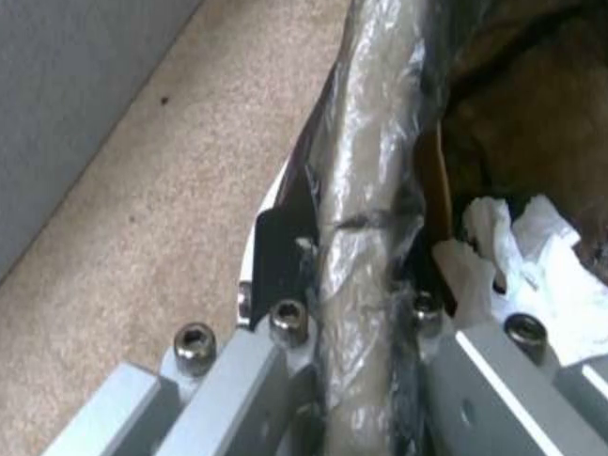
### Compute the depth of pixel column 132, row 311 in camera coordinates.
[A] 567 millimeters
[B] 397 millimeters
B

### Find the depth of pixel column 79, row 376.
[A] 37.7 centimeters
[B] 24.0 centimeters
A

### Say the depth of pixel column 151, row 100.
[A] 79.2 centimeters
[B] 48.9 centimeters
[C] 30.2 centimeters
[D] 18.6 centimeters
B

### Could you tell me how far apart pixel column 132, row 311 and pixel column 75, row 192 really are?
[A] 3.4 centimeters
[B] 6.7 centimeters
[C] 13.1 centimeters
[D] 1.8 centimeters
C

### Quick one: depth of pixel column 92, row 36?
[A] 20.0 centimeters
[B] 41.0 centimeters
B

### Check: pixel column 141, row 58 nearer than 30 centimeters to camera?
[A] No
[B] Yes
A

